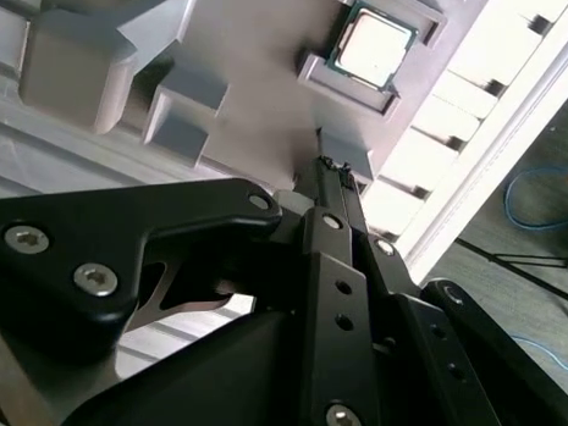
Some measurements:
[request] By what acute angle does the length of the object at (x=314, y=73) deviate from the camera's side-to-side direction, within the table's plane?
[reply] 25°
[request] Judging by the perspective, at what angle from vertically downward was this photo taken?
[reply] 31°
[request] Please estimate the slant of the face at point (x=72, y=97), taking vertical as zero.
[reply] 88°
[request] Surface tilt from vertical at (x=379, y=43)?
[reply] 89°
